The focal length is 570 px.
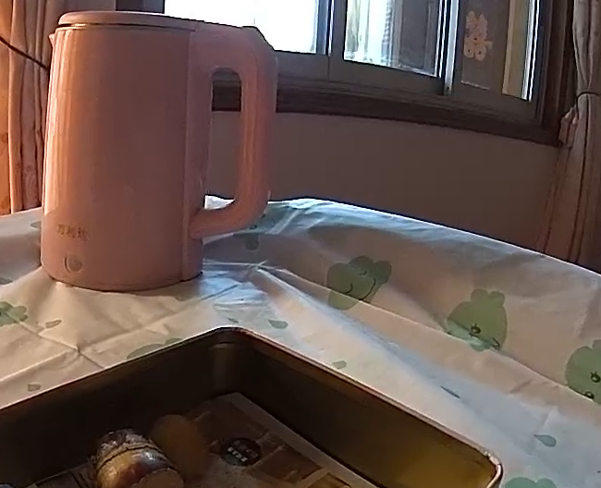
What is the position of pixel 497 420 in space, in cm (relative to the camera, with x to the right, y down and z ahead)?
(11.2, 9.1, 29.2)

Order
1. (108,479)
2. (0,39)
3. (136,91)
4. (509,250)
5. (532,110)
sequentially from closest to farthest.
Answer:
1. (108,479)
2. (136,91)
3. (509,250)
4. (0,39)
5. (532,110)

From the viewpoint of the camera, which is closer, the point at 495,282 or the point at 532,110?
the point at 495,282

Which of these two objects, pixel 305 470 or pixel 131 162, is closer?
pixel 305 470

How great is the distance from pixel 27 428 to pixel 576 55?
2379 millimetres

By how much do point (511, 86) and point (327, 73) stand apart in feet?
3.37

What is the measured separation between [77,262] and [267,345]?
219mm

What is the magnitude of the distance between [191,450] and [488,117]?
1885 millimetres

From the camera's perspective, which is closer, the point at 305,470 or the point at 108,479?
the point at 108,479

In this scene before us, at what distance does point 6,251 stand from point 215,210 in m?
0.19

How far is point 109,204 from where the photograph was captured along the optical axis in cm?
40.4

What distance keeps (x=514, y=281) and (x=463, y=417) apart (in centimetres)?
14.3

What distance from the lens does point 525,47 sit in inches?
82.76

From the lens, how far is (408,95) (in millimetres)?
1671

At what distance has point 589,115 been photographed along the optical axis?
206.4cm

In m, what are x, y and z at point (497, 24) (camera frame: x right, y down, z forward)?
(0.773, -0.890, 2.018)

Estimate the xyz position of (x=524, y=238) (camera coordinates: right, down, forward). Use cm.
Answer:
(91.3, -6.1, 220.6)

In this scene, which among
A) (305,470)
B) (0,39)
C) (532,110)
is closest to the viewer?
(305,470)

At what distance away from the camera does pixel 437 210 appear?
5.985 feet

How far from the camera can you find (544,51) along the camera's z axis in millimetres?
2090

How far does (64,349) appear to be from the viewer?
31.6cm

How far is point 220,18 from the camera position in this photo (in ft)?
4.31

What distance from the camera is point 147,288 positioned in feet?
1.41
